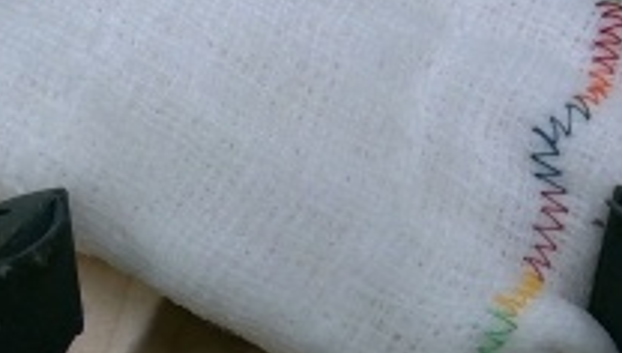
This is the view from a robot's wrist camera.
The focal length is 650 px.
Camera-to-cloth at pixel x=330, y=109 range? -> I'd say 3.5 inches.
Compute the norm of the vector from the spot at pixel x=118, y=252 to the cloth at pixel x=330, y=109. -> Straight line: 1.4 inches.
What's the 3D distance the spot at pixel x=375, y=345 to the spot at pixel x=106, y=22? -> About 2.3 inches, straight-line.
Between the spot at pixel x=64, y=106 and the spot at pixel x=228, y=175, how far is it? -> About 1.0 inches, straight-line.
